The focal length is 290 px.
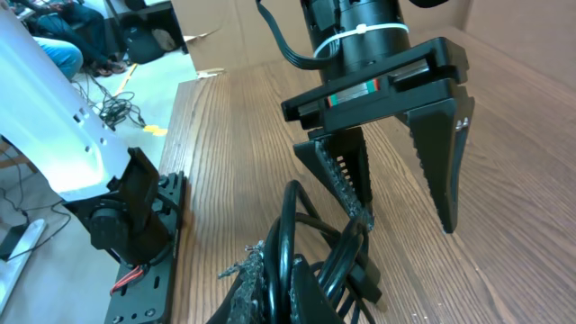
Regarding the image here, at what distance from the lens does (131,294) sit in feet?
1.13

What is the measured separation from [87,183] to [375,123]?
1.535 feet

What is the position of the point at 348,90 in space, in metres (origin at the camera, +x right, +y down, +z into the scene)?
(0.034, -0.038, 0.159)

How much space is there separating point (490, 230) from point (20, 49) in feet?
1.67

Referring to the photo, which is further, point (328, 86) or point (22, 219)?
point (22, 219)

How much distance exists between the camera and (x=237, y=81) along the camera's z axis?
77.2 centimetres

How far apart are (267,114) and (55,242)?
1588 millimetres

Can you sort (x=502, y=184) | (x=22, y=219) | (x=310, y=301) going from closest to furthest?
(x=310, y=301) < (x=502, y=184) < (x=22, y=219)

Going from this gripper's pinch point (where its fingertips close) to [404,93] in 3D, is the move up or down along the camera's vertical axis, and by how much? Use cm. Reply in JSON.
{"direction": "up", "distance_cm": 6.7}

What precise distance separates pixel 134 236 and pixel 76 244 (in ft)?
5.08

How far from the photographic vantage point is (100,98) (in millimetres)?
2684

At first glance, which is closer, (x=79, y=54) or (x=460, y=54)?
(x=460, y=54)

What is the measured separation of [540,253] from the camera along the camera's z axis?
34.0cm

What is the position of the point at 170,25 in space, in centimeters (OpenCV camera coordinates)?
(-131.5, -153.9, 331.2)

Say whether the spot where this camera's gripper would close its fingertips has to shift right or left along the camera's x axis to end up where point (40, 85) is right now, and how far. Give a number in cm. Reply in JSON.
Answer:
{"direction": "left", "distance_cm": 18.9}

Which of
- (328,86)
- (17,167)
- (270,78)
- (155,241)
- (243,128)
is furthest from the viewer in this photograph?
(17,167)

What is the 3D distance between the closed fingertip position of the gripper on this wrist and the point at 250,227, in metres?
0.34

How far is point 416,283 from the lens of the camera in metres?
0.33

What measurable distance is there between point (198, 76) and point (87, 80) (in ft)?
9.47

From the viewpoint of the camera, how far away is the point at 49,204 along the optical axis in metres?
1.77

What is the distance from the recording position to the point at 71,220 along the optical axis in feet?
5.41

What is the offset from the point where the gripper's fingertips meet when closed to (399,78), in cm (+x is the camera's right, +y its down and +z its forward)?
(5.5, -7.4, 4.5)

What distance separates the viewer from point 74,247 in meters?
1.50

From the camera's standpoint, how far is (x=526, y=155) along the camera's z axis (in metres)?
0.45

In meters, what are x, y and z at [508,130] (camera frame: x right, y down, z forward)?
(0.381, -0.051, 0.495)

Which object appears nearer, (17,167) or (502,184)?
(502,184)

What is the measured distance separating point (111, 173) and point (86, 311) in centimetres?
133.6
